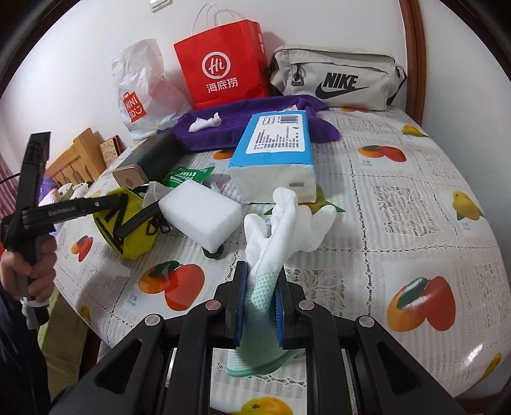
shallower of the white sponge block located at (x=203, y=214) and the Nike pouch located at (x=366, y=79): white sponge block
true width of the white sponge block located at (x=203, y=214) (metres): 0.054
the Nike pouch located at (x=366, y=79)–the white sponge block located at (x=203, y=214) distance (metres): 0.499
